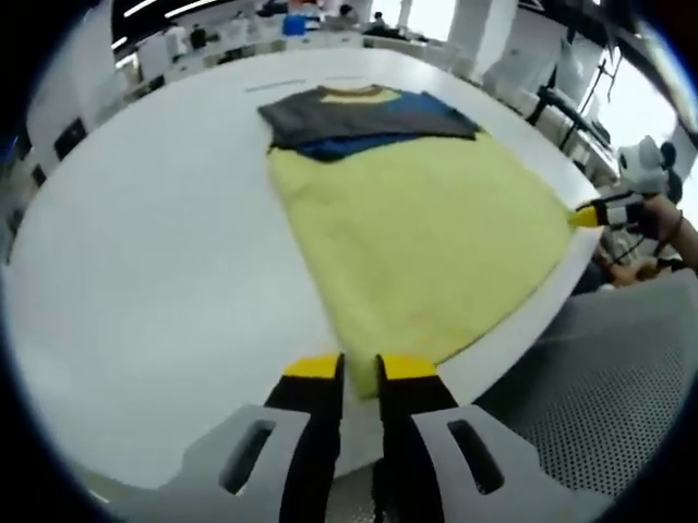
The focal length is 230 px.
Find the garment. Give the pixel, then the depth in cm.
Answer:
(436, 234), 18.0 cm

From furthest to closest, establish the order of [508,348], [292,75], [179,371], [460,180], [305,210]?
[292,75]
[460,180]
[305,210]
[508,348]
[179,371]

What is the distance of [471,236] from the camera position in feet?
0.603

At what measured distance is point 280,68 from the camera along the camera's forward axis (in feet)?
1.515

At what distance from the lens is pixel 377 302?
145 mm

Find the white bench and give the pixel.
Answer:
(154, 262)

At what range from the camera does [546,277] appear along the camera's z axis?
0.172 m

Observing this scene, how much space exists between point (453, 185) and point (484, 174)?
6.7cm

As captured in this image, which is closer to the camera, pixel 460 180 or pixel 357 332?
pixel 357 332

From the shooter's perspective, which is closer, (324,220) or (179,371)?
(179,371)

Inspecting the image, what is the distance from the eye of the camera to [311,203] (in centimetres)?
18.4

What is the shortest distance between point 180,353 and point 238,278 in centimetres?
6.9

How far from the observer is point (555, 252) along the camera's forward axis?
19.1 cm

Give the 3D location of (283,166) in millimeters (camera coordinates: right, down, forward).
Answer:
(-73, -88, 207)

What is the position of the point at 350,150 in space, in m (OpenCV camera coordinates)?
(-0.007, -0.110, 0.225)

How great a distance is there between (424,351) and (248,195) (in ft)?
0.609

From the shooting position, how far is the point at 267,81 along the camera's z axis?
0.380 meters

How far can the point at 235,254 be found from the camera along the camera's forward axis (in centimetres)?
15.2

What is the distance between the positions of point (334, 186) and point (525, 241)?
0.644 feet
